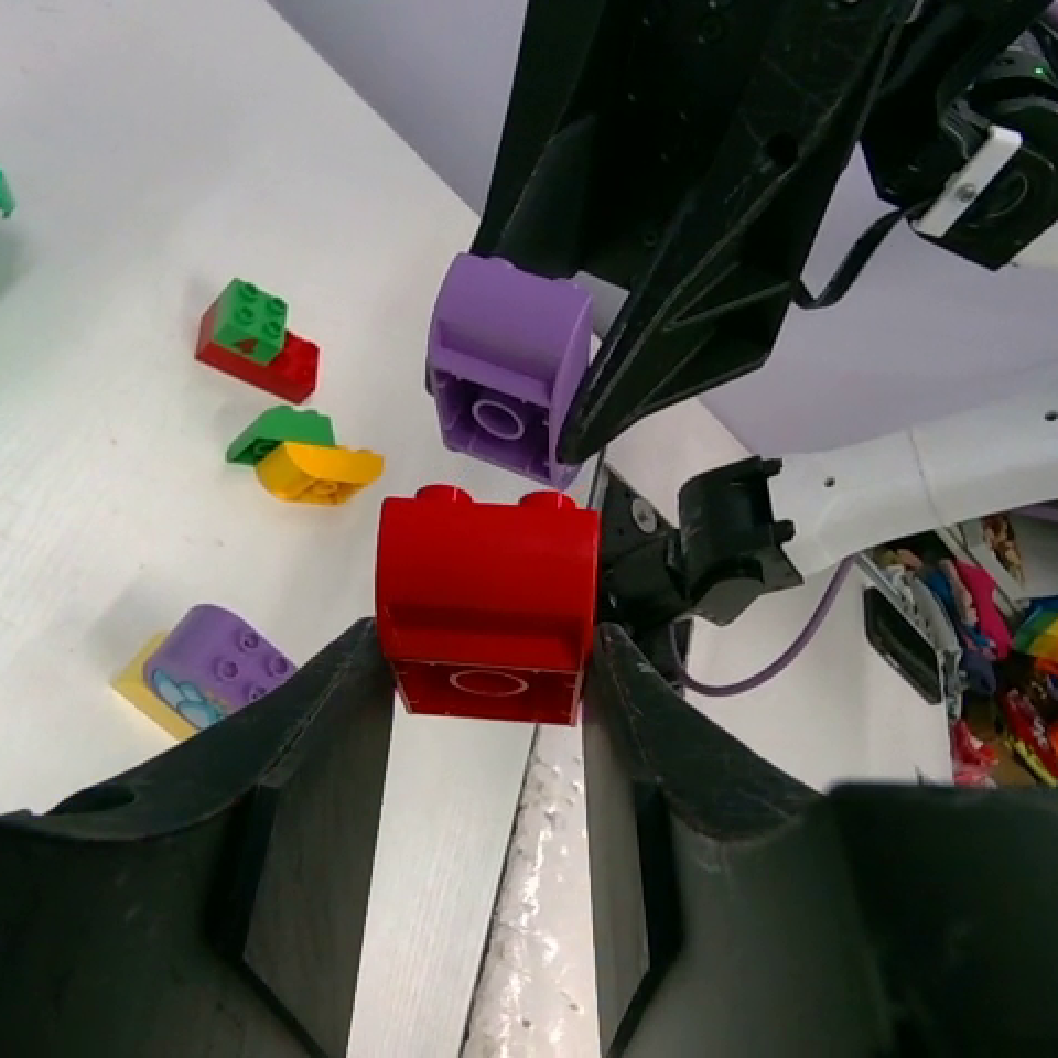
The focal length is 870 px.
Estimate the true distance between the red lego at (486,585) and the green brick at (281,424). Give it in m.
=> 0.344 m
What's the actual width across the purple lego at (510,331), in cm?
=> 3.4 cm
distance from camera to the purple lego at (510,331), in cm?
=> 17.9 cm
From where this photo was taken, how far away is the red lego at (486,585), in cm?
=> 12.1 cm
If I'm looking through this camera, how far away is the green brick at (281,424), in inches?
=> 17.3 in
